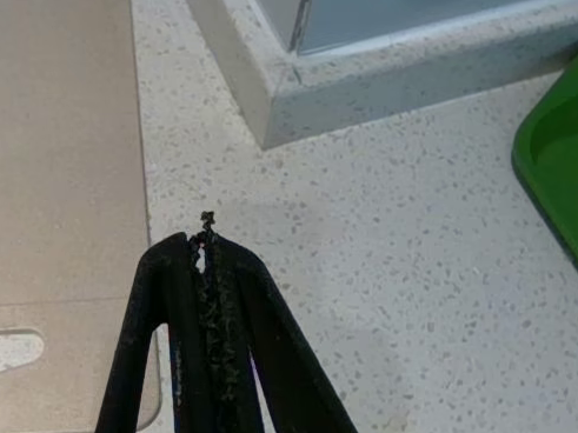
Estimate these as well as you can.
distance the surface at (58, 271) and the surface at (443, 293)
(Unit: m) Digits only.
0.175
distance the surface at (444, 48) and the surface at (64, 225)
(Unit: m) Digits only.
0.200
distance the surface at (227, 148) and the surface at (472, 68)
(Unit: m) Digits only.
0.128
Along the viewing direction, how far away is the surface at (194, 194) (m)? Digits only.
0.373
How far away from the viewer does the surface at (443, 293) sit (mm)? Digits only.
364
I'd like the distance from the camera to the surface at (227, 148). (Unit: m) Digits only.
0.391
